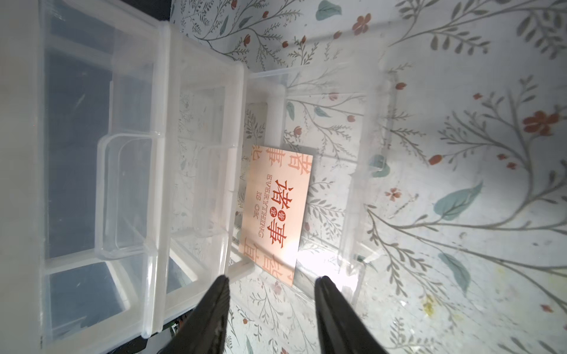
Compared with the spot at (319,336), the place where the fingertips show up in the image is higher.
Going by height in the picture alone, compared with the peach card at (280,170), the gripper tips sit lower.
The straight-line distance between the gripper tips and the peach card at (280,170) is 15.7 cm.
